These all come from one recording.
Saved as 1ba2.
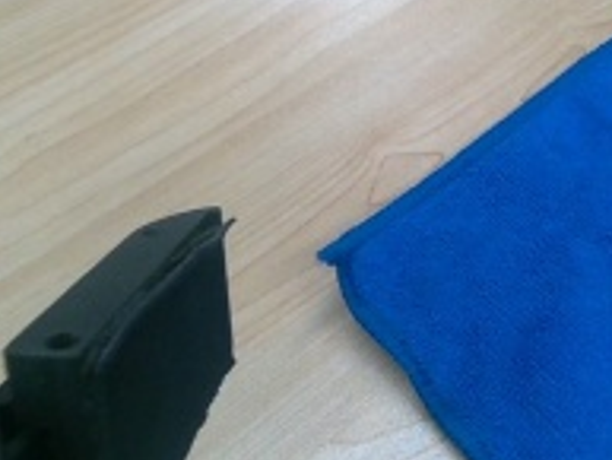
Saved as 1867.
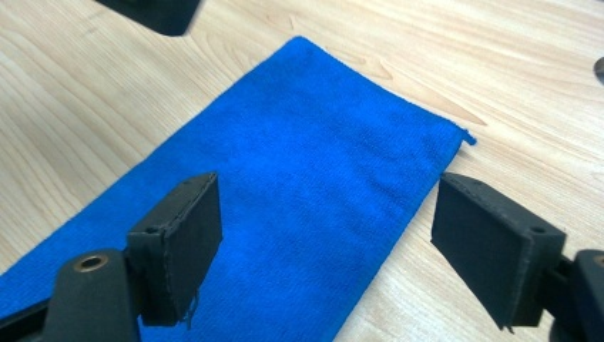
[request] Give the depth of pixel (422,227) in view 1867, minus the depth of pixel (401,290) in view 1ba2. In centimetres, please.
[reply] -3 centimetres
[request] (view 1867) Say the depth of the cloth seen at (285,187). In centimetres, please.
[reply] 18 centimetres
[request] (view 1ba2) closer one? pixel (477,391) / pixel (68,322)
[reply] pixel (68,322)
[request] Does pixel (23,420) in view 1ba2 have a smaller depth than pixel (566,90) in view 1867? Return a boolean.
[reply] true
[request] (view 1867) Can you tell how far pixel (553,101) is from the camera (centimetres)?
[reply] 21 centimetres
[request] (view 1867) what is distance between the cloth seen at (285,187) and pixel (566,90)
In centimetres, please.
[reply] 21 centimetres
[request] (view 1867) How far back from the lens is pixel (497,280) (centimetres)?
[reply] 7 centimetres
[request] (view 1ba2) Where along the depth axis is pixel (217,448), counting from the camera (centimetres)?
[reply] 19 centimetres
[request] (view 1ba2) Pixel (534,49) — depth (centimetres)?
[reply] 25 centimetres
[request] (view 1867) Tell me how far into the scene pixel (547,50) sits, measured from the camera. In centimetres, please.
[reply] 24 centimetres
